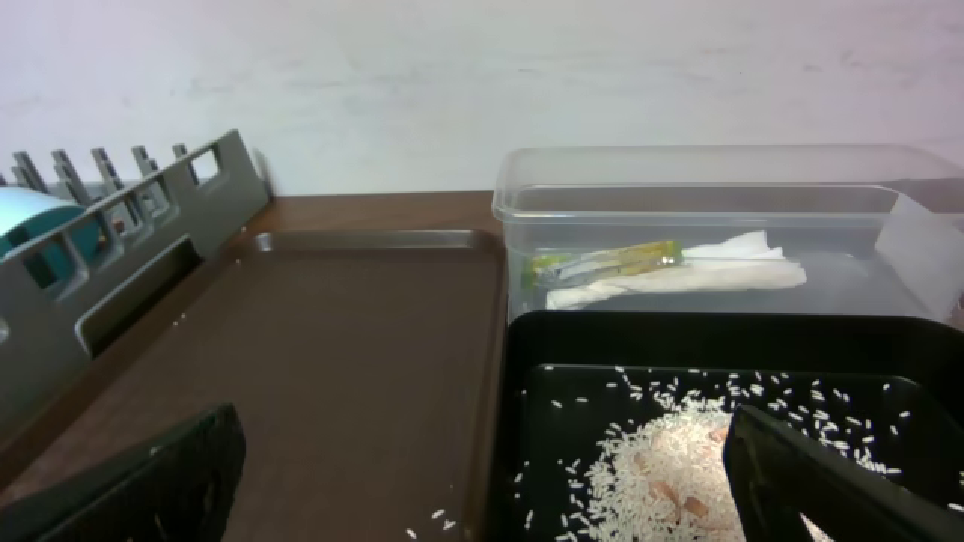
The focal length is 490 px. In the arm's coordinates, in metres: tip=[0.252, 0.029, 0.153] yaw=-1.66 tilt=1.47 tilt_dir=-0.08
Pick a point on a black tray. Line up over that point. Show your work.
Black tray: pixel (862, 353)
Going straight down, the gripper lands: below the picture
Gap right in the picture: about 0.229 m
Gap up in the picture: about 0.178 m
Picture right, in the arm's axes = (cos(yaw), sin(yaw)) = (cos(-1.66), sin(-1.66)) = (-0.089, -0.996)
Picture up, in the arm's axes = (-sin(yaw), cos(yaw)) = (0.996, -0.089)
Move = gap right * picture right + gap up * picture up = 0.229 * (-0.089, -0.996) + 0.178 * (0.996, -0.089) = (0.157, -0.244) m
Target = tip + move = (0.252, 0.029) + (0.157, -0.244) = (0.409, -0.215) m
Distance to move = sqrt(0.157^2 + (-0.244)^2) = 0.290 m
Lined up to begin with (within 0.02 m)? 0.290 >= 0.02, so no
